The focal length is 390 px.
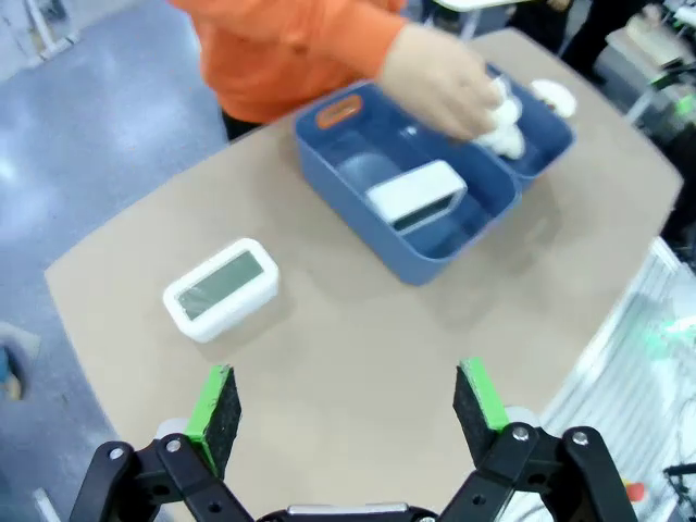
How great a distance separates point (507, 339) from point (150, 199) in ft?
1.820

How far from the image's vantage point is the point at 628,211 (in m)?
0.627

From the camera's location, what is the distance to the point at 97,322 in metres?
0.461

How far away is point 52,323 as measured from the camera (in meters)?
1.294

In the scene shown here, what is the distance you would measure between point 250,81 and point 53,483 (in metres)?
1.544

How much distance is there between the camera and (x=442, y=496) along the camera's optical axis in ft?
1.342

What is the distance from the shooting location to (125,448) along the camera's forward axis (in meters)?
0.084

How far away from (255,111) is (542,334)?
622 millimetres

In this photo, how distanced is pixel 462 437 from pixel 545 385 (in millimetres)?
141

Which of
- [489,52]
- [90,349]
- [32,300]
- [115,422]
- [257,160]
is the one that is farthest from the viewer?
[32,300]

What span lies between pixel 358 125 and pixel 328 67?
13.5 cm

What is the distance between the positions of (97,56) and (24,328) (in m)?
1.833

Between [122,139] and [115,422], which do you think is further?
[122,139]

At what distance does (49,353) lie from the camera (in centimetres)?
124.1

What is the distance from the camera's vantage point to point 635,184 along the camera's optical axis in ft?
2.176

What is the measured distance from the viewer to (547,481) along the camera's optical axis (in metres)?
0.087

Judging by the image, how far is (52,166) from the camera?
1.603 metres

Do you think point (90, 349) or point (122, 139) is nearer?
point (90, 349)

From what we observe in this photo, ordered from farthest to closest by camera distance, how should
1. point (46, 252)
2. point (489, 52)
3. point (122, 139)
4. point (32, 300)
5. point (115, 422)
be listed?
point (122, 139)
point (46, 252)
point (32, 300)
point (489, 52)
point (115, 422)

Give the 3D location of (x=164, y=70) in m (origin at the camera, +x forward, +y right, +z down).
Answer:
(1.926, -1.063, -1.144)

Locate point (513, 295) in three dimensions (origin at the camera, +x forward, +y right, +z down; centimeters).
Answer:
(52.9, 23.7, 4.1)

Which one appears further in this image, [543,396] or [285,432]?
[543,396]

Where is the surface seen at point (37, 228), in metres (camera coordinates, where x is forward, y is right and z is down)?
(1.461, -1.477, -0.181)
